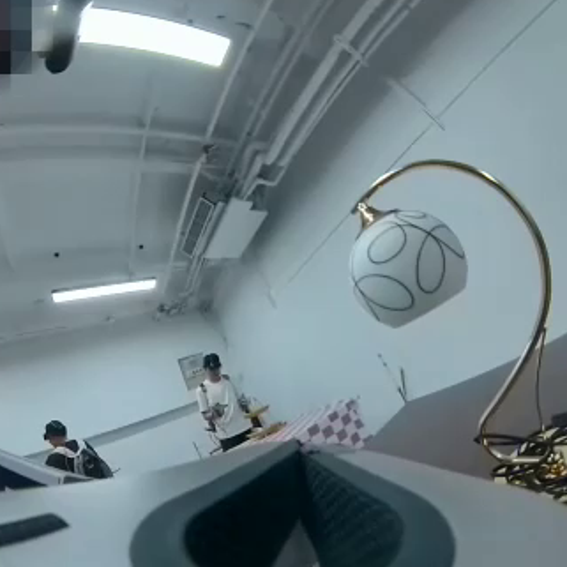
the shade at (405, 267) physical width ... 4.2 inches.
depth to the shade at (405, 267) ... 8.6 inches.
